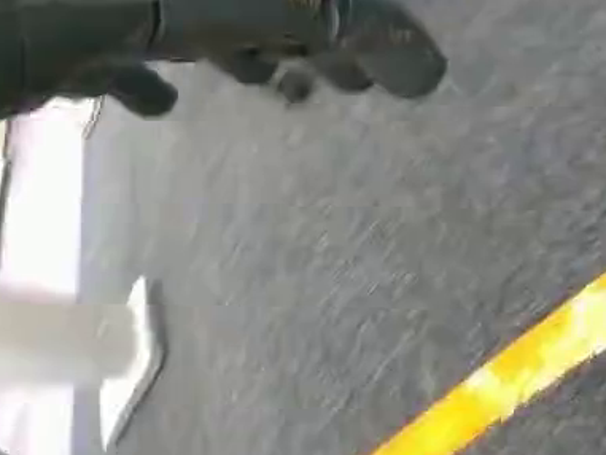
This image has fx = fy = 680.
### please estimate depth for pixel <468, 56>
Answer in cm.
It's roughly 53.4 cm from the lens.

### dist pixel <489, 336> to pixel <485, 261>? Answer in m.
Best guess: 0.054 m.

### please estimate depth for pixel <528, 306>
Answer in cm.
About 45.8 cm from the camera.

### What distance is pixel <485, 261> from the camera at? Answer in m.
Maybe 0.497 m.

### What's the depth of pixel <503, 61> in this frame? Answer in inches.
19.9 in from the camera.

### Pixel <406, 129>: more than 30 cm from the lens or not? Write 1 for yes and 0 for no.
1

